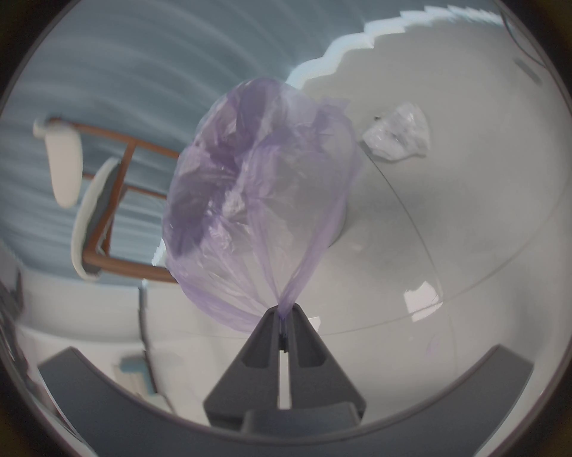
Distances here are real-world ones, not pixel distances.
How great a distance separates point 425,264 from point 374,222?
10.9 cm

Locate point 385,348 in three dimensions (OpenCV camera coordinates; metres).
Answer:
(0.165, 0.196, 0.185)

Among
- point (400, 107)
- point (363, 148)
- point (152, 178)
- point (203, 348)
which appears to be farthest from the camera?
point (152, 178)

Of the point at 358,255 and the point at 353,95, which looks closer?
the point at 358,255

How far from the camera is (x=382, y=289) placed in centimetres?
21.4

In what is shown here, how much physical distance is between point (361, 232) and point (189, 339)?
3.057 ft

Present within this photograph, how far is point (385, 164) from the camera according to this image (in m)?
0.24

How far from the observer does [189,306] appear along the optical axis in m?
0.65

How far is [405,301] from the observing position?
0.19 m

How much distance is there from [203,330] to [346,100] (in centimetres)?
94.6

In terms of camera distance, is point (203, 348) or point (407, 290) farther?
point (203, 348)

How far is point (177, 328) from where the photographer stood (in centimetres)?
74.7

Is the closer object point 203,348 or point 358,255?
point 358,255

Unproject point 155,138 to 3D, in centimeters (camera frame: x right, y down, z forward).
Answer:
(-56.9, -39.6, 48.2)

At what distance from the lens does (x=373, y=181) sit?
0.26 m

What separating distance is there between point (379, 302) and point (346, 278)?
71mm

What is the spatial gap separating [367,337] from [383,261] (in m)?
0.13

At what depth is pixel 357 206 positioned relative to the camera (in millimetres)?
268

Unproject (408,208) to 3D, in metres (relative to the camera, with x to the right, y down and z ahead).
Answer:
(0.205, -0.034, 0.212)

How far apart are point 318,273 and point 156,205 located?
3.337 ft

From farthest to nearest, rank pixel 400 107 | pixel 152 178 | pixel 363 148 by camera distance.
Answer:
pixel 152 178
pixel 363 148
pixel 400 107

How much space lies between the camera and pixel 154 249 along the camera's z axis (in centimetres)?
118.2

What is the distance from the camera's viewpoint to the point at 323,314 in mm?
265
